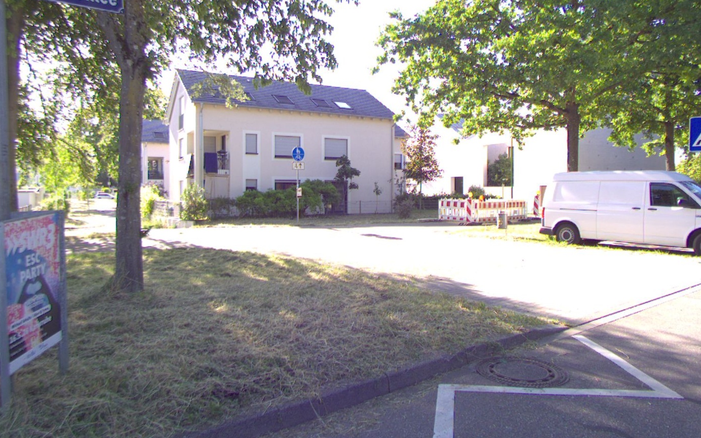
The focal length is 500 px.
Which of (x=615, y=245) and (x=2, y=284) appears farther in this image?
(x=615, y=245)

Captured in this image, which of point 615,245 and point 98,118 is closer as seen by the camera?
point 615,245

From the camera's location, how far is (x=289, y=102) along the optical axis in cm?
3370

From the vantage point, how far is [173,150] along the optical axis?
37093 mm

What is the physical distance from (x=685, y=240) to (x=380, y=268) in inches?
317

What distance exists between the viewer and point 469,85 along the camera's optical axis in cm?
1929

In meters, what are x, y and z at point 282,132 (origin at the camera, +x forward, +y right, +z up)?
(33.22, -4.53, 5.59)

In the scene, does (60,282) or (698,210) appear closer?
(60,282)

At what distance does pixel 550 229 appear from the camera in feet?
49.1

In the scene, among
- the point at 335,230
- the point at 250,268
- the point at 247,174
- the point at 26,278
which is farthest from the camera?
the point at 247,174

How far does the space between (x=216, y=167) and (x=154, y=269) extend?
23.3 metres

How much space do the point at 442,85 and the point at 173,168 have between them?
25.0m

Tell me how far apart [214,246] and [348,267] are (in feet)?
15.2

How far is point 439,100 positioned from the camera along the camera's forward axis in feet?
71.3

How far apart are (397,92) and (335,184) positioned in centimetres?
1149

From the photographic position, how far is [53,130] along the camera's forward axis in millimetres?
19320

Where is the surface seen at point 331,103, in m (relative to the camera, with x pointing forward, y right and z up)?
(35.63, -1.36, 7.96)

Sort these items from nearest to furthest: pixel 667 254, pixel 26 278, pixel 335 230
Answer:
pixel 26 278 < pixel 667 254 < pixel 335 230

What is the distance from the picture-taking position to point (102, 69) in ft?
55.1

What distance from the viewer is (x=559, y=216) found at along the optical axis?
14836 mm

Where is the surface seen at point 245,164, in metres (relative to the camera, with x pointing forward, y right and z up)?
(32.07, -6.79, 3.37)

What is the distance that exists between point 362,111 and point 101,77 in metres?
21.1

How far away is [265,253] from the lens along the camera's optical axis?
10545 millimetres
